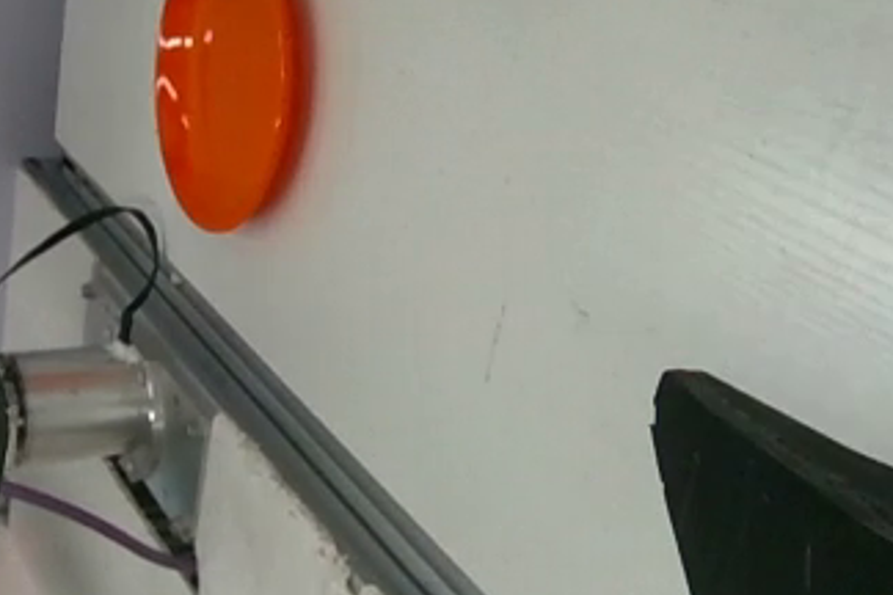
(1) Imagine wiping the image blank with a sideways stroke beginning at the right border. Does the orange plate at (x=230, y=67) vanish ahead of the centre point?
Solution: no
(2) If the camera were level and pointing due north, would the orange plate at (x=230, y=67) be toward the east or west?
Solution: west
